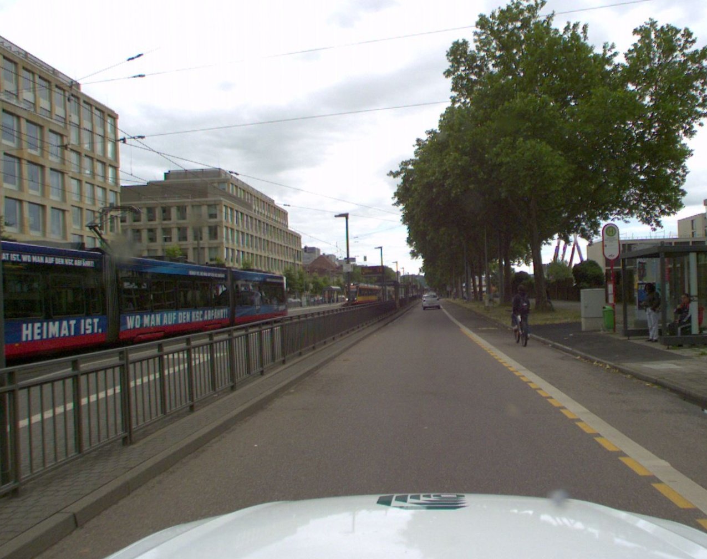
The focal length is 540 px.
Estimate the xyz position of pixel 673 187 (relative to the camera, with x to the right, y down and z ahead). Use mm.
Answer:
(19488, -5502, 30655)

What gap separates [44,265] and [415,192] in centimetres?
2083

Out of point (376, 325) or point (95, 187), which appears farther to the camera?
point (95, 187)

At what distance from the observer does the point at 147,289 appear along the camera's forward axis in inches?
870

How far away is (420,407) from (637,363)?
19.2 feet

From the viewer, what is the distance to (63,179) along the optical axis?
188 feet

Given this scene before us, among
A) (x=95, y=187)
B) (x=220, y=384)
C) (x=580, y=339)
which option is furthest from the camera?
(x=95, y=187)

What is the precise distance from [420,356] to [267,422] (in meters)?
7.51

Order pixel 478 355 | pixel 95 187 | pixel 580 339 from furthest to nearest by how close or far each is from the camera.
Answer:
pixel 95 187, pixel 580 339, pixel 478 355

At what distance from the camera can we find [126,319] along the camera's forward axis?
20.2 m

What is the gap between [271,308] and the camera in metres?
37.4

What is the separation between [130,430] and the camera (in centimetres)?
621

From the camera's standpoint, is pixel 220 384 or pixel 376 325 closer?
pixel 220 384

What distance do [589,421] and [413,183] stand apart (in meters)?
26.5

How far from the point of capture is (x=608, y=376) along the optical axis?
952 cm

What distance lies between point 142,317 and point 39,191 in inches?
1593

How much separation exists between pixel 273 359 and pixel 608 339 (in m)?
10.2

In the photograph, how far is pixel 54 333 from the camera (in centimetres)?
1655

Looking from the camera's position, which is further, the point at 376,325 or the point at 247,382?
the point at 376,325

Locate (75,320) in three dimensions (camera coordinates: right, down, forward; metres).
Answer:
(-8.31, 1.24, 17.47)

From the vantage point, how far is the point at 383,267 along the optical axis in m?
38.6

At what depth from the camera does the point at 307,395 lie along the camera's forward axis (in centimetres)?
861

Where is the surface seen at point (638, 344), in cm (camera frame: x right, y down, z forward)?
(759, 171, 1343)
